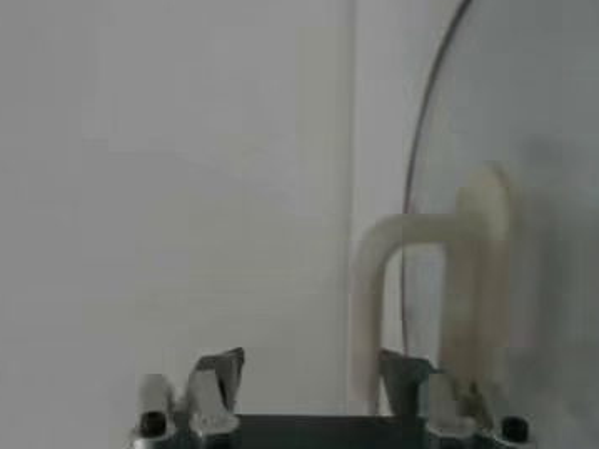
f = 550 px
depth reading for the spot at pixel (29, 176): 44 cm.
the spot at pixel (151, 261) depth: 47 cm.
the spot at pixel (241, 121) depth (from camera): 45 cm.
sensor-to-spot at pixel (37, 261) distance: 46 cm.
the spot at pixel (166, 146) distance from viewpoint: 45 cm.
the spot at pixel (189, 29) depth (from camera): 43 cm.
